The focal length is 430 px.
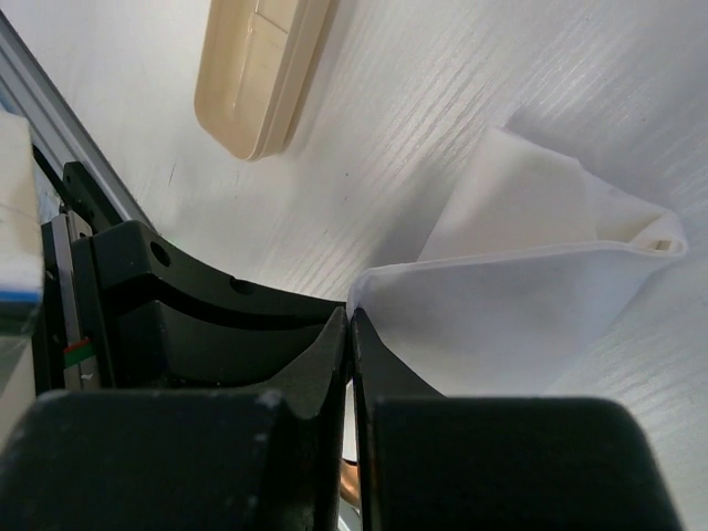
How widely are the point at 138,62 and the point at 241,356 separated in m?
0.234

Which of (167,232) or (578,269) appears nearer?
(578,269)

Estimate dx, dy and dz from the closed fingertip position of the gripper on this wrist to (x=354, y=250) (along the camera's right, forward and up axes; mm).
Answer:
(2, 54, 25)

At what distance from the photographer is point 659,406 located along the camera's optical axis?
14.2 centimetres

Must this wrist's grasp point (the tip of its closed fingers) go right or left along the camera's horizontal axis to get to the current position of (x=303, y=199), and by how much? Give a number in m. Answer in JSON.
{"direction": "left", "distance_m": 0.023}

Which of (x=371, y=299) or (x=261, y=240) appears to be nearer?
(x=371, y=299)

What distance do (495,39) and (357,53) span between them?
0.056 m

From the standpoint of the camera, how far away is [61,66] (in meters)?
0.329

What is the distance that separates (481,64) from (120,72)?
9.73 inches

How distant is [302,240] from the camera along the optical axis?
8.77 inches

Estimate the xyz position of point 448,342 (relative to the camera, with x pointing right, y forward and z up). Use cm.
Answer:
(3.0, 14.2, -2.5)

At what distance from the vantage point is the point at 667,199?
0.411 ft

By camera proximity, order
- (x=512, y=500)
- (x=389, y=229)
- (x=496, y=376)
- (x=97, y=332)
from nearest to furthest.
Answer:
(x=512, y=500), (x=97, y=332), (x=496, y=376), (x=389, y=229)

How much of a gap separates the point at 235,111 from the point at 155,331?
156mm

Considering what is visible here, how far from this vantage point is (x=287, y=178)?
0.711 feet

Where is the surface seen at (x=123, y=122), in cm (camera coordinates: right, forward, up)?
(-16.0, 29.7, 9.9)

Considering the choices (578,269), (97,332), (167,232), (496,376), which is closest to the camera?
(97,332)

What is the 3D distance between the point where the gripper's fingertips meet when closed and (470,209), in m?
0.058

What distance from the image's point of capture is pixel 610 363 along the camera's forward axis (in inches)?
5.81

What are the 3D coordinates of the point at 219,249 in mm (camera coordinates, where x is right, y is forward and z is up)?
(-85, 270, 10)

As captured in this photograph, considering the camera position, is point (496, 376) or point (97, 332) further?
point (496, 376)

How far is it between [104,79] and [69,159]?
0.107 metres

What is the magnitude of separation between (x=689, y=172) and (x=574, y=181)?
2.9cm

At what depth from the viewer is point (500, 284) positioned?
0.417ft

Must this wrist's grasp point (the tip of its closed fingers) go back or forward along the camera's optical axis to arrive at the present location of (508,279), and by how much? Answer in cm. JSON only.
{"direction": "back", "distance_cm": 2.3}

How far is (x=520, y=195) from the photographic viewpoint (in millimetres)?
143

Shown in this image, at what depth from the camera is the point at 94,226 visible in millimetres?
354
